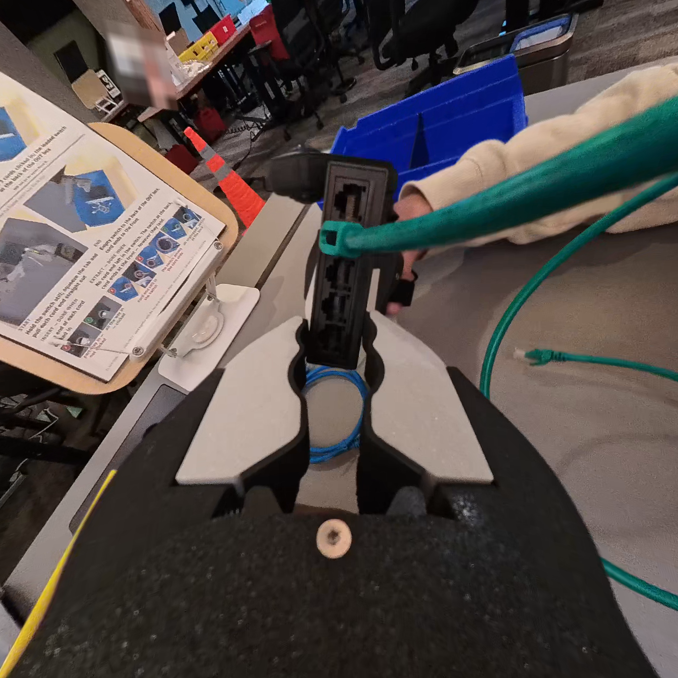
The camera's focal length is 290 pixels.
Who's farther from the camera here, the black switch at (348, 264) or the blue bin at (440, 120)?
The blue bin.
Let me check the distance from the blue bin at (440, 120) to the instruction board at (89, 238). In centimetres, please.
56.4 centimetres.
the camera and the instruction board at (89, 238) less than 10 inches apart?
No.
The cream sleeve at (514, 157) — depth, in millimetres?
293 millimetres.
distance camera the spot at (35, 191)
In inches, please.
14.1 inches.
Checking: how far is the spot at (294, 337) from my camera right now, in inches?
4.3 inches.
